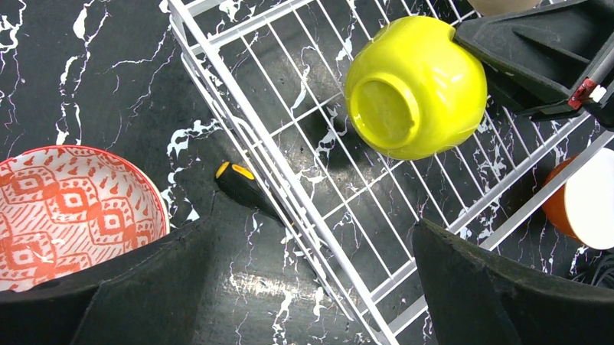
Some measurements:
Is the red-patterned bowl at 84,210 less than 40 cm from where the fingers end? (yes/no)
yes
